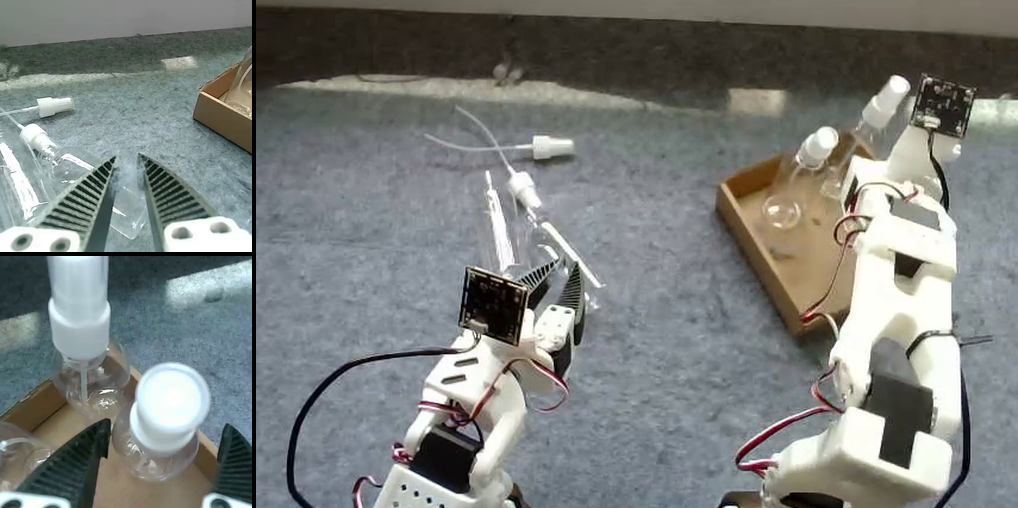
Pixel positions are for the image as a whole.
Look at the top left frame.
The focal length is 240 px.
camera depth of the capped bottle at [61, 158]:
246 mm
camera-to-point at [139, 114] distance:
302 mm
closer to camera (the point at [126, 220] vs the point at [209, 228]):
The point at [209, 228]
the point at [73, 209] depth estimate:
95 mm
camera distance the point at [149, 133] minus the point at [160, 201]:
179 mm
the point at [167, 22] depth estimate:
465 mm
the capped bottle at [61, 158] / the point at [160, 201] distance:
169 mm
